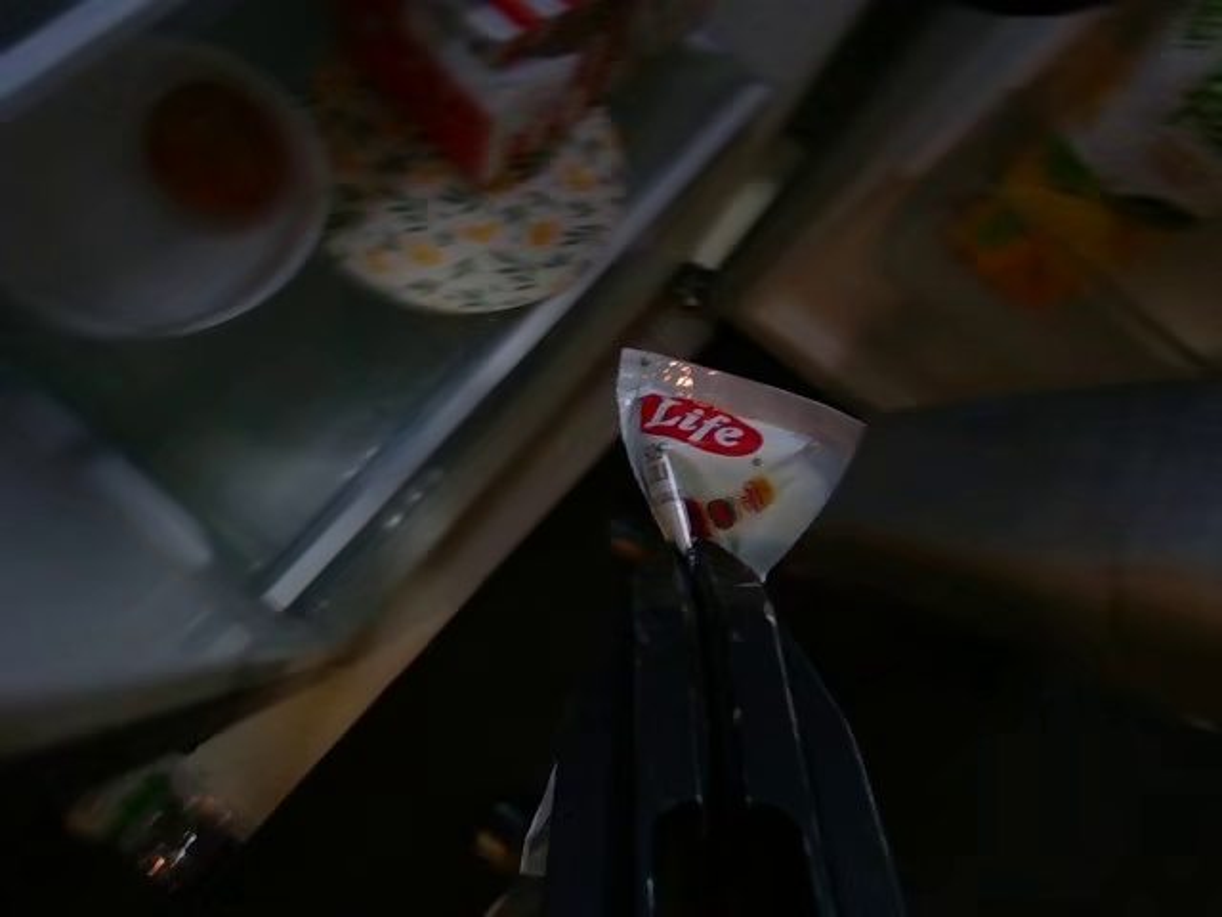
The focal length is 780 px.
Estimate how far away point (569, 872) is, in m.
0.064
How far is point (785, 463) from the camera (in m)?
0.129
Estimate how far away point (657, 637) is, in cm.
8.4
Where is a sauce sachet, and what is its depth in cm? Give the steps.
Location: (726, 467)
Endpoints: (621, 434), (827, 501)
Size in pixels = √((827 - 621)² + (501 - 434)²) = 217 px
Real size ≈ 3.7 cm
Distance = focal length · real size / size in pixels = 780 · 3.7 / 217 = 13.3 cm
